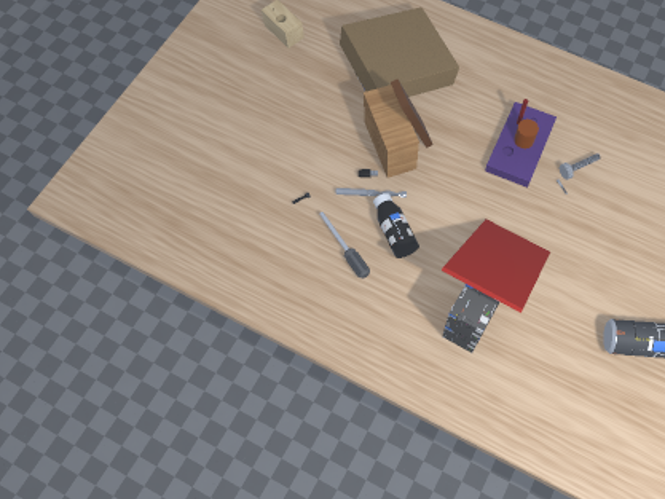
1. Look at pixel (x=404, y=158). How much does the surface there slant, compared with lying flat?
90 degrees
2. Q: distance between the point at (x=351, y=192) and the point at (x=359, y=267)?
142 mm
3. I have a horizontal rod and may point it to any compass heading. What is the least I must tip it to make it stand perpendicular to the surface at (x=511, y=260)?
47 degrees
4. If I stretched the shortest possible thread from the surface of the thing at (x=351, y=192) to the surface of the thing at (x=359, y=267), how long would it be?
43 mm
